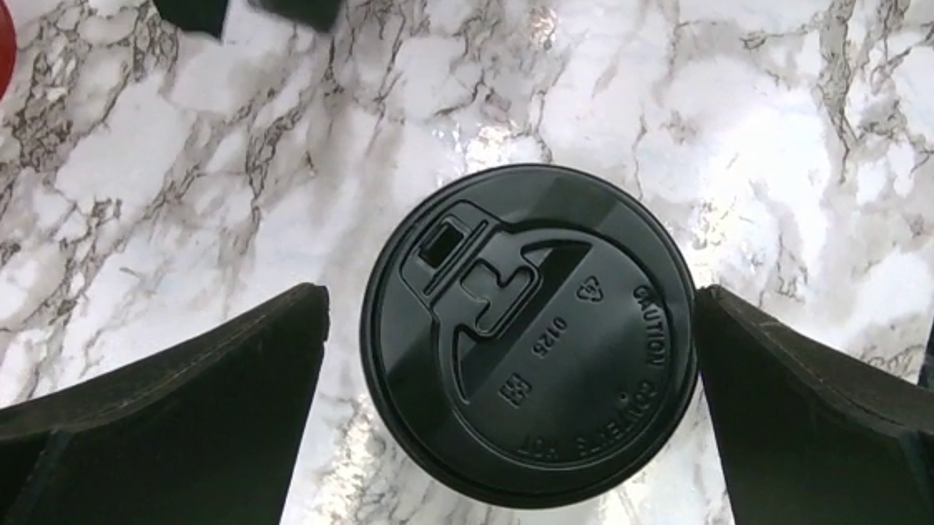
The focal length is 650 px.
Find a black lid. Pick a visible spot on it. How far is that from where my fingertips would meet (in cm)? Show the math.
Where the fingertips would meet: pixel (508, 302), depth ≈ 14.9 cm
Black lid: pixel (529, 354), depth ≈ 15.7 cm
Forward = object depth - fingertip depth = 15.7 - 14.9 = 0.8 cm
Right of the fingertips ≈ 0.5 cm
Down from the fingertips ≈ 1.4 cm
Straight-line distance = √(forward² + right² + down²) = √(0.8² + 0.5² + 1.4²) = 1.7 cm
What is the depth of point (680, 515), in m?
0.268
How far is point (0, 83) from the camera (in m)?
0.276
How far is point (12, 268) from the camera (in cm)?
26.3
